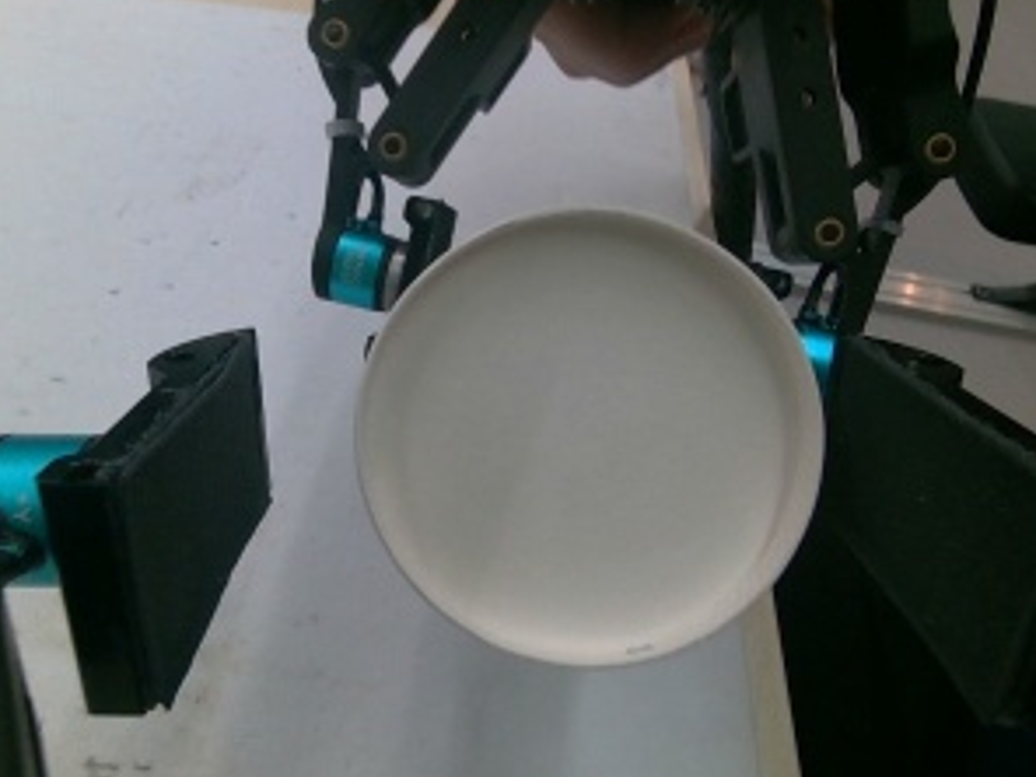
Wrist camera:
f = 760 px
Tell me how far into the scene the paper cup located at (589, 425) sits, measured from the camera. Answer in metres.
0.080 metres
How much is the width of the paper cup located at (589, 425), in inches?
1.9 inches
